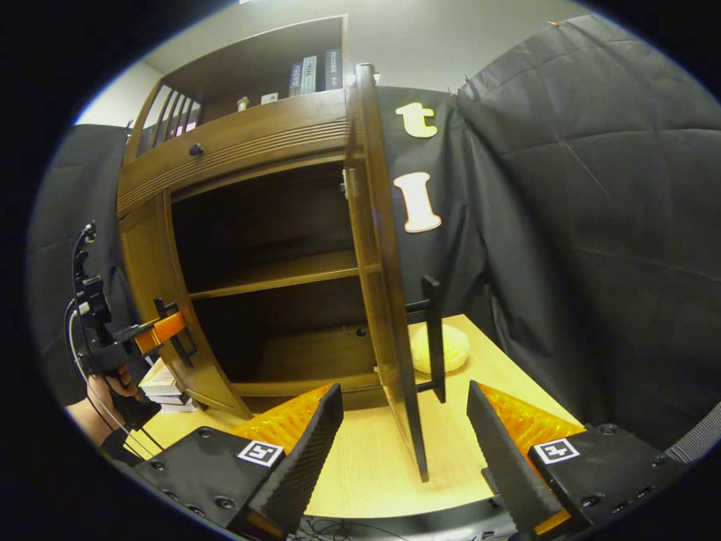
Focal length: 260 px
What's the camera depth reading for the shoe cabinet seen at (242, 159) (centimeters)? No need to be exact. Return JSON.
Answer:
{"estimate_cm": 37}
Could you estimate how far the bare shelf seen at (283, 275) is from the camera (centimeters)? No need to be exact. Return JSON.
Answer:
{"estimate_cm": 47}
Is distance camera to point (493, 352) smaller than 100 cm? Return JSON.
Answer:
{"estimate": true}
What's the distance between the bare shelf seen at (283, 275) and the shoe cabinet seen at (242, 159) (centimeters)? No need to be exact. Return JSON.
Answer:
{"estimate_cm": 25}
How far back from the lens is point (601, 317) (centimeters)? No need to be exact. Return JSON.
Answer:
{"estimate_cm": 48}
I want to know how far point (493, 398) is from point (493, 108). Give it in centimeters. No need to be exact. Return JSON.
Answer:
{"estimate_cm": 117}
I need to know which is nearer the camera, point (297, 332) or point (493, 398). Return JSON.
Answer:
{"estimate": "point (493, 398)"}
